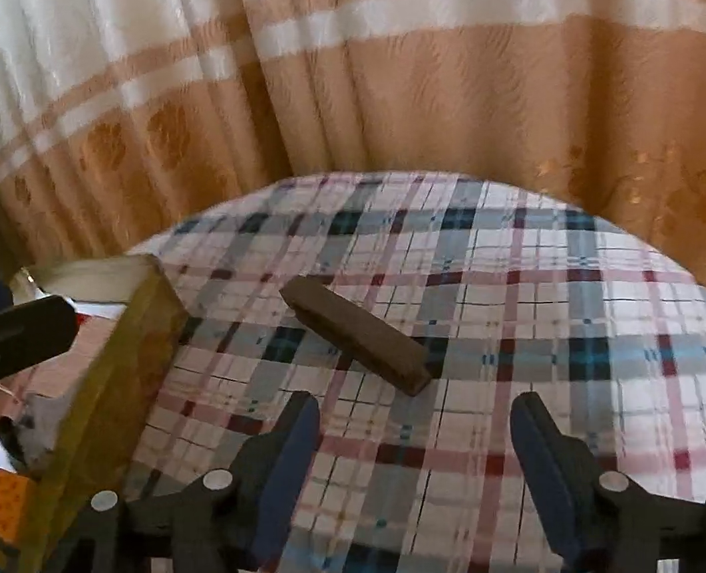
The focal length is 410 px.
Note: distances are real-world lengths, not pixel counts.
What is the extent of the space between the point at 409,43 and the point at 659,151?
0.773 feet

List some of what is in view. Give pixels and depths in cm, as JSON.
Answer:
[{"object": "brown bar", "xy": [356, 335], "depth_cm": 19.3}]

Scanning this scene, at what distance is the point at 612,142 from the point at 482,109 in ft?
0.40

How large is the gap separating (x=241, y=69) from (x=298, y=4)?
105mm

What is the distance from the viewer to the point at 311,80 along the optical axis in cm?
35.5

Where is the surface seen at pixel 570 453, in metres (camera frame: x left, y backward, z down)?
(-0.047, -0.076, 0.038)

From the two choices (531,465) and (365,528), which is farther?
(365,528)

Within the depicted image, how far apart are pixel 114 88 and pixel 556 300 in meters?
0.51

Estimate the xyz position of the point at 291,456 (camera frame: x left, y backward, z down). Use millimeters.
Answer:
(16, -91, 40)

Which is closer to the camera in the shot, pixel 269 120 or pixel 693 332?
pixel 693 332

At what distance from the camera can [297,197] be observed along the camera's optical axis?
336 millimetres

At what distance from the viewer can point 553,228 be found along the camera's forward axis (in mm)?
234

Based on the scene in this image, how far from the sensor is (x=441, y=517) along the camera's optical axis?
0.14 meters

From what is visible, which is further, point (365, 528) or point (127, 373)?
point (127, 373)

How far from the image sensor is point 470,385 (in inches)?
7.10

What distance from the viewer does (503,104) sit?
282mm

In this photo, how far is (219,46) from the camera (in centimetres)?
34.9

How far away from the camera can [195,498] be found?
0.07 meters
